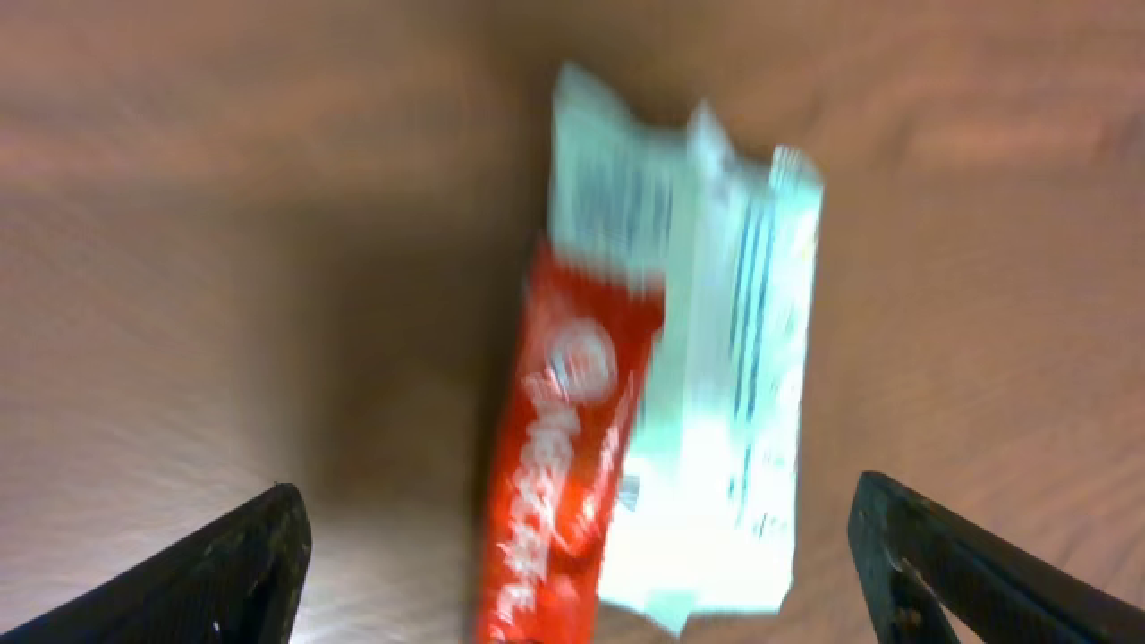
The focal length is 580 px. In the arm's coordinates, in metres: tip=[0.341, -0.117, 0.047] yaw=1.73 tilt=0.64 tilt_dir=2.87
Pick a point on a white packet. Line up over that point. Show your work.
White packet: at (682, 213)
Where the gripper would land: (523, 501)
Offset right in the picture: about 0.041 m
Offset up in the picture: about 0.069 m
Picture right, in the arm's axes = (cos(yaw), sin(yaw)) = (cos(1.73), sin(1.73)) = (-0.159, 0.987)
Picture up, in the arm's axes = (-sin(yaw), cos(yaw)) = (-0.987, -0.159)
Move = offset right * picture right + offset up * picture up = 0.041 * (-0.159, 0.987) + 0.069 * (-0.987, -0.159) = (-0.075, 0.029) m
Target = tip + move = (0.341, -0.117) + (-0.075, 0.029) = (0.266, -0.088) m
Distance to move = sqrt((-0.075)^2 + 0.029^2) = 0.080 m
Already lined up (within 0.02 m)? 0.080 >= 0.02, so no
